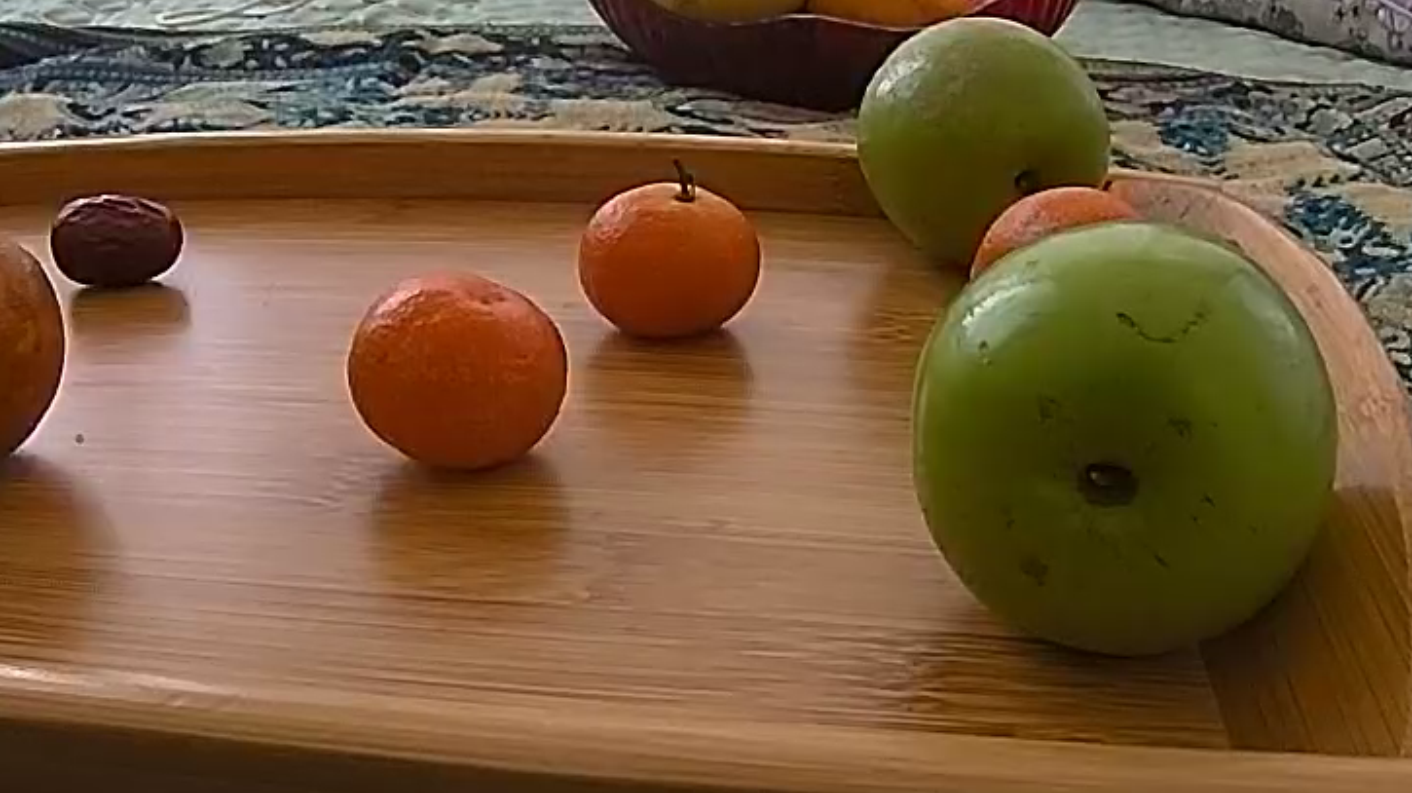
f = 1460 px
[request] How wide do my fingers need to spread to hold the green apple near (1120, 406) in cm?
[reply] 5.4 centimetres
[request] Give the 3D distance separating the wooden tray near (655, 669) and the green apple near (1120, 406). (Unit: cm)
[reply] 6.9 centimetres
